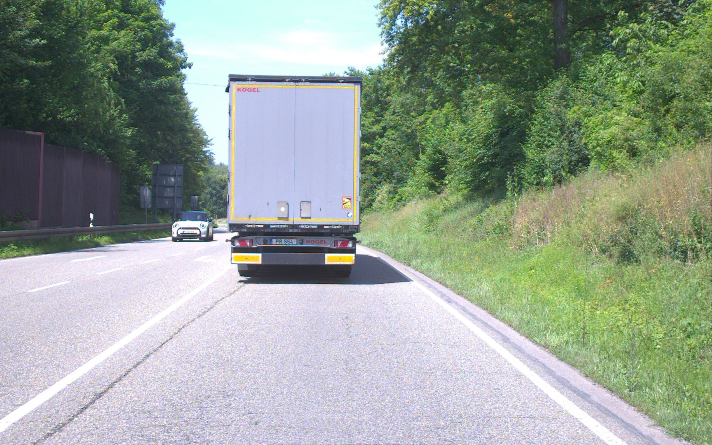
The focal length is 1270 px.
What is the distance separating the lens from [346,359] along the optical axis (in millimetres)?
12589

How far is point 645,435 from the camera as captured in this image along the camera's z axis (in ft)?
28.4

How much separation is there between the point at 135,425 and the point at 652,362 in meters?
5.65

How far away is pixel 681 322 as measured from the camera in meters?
13.3

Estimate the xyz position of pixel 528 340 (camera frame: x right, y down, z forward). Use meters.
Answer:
(2.04, 1.42, 14.81)

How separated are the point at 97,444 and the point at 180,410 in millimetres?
1436

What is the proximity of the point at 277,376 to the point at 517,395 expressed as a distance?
226cm

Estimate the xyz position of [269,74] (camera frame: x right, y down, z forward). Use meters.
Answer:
(-1.57, -2.66, 23.67)

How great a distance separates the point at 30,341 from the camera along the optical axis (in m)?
13.7

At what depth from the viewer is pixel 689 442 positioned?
8276 mm

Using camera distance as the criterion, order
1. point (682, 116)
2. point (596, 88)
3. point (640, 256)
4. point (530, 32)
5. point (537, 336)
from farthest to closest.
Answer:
1. point (530, 32)
2. point (596, 88)
3. point (682, 116)
4. point (640, 256)
5. point (537, 336)

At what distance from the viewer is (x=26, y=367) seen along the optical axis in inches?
459

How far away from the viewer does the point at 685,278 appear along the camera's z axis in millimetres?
16934

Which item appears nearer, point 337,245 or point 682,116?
point 337,245

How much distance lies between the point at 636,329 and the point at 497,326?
2841 millimetres

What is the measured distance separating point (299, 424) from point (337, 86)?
1556 centimetres

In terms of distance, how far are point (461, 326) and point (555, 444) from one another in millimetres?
7992

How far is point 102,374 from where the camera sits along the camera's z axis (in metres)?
11.2

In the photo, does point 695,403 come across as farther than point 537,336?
No

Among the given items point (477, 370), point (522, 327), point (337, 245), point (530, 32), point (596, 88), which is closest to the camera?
point (477, 370)

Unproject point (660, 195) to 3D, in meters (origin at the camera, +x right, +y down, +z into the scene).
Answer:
(4.78, -0.35, 19.78)

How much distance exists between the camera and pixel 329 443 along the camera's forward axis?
8.12 meters

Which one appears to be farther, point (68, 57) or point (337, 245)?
point (68, 57)
